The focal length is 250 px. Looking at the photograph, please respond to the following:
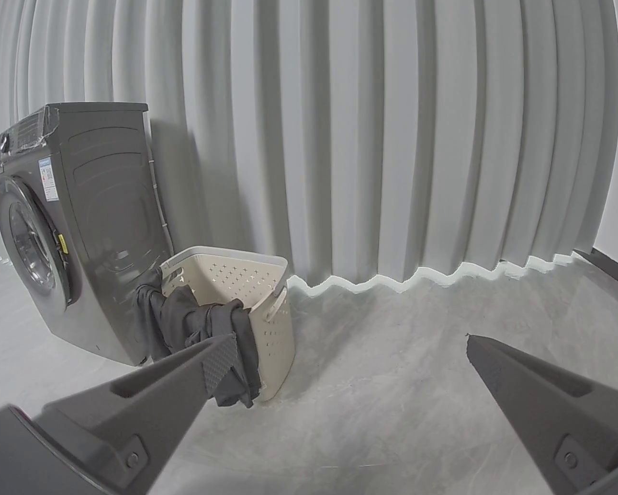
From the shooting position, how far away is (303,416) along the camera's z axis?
629 millimetres

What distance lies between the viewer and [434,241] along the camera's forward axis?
1.051m

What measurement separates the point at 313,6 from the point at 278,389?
1270mm

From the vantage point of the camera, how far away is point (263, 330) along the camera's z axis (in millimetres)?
575

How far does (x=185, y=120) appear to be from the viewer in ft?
3.070

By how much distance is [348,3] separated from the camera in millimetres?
627

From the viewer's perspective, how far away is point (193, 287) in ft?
2.676

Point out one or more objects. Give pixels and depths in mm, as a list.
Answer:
- basket [235,286]: 823 mm

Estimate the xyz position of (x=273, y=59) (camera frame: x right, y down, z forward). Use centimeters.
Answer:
(-15.6, -69.1, 77.3)

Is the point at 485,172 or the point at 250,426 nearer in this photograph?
the point at 250,426

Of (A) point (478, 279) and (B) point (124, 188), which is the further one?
(A) point (478, 279)

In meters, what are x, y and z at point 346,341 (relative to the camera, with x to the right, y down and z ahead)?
(0.127, 0.336, 0.858)

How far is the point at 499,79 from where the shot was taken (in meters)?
0.677

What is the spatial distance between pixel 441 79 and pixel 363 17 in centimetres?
38.9

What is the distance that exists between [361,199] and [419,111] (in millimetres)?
401

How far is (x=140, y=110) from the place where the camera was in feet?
2.387

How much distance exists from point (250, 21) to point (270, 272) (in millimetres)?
878

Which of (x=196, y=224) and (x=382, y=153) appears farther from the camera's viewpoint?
(x=196, y=224)
